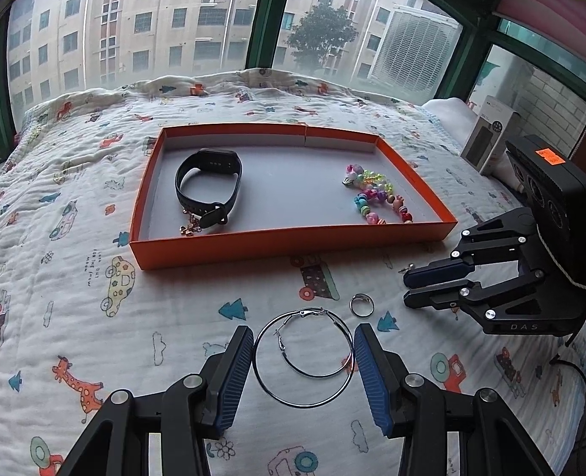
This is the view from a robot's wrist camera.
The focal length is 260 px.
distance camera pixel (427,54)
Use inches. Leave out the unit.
22.3
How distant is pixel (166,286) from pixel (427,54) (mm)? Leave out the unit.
869
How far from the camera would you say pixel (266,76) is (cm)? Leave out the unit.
45.8
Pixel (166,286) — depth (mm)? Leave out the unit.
165
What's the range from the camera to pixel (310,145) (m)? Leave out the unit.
0.341
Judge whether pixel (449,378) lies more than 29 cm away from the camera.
No.
